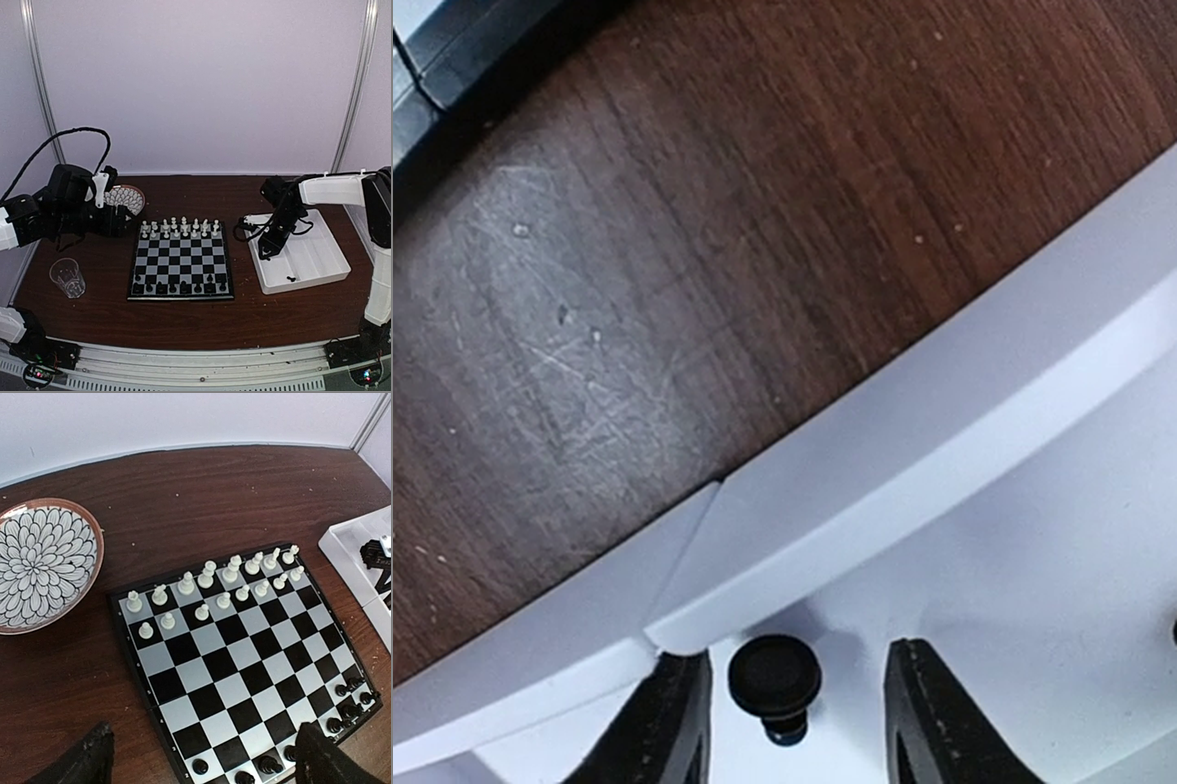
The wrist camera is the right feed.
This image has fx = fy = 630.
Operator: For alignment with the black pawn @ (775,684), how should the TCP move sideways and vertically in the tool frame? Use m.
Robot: left 0.004, then down 0.000
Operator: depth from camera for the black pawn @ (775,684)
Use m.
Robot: 0.090
